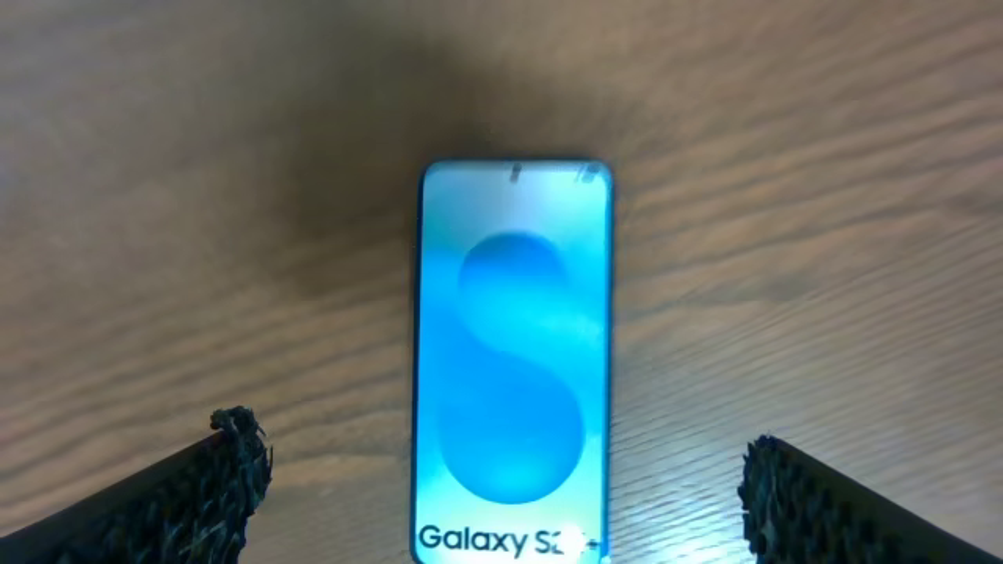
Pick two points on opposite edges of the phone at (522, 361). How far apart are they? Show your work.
True size ~ 7.5 cm
Endpoints: (414, 360), (610, 363)
Size in pixels = sqrt((610 - 414)**2 + (363 - 360)**2) = 196 px
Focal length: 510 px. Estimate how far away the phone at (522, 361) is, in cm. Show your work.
Depth = focal length * true size / size in pixels = 510 * 7.5 / 196 = 19.5 cm
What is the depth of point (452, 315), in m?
0.20
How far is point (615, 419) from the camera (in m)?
0.20
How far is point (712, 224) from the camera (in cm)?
20.2
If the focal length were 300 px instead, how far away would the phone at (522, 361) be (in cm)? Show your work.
Depth = focal length * true size / size in pixels = 300 * 7.5 / 196 = 11.5 cm
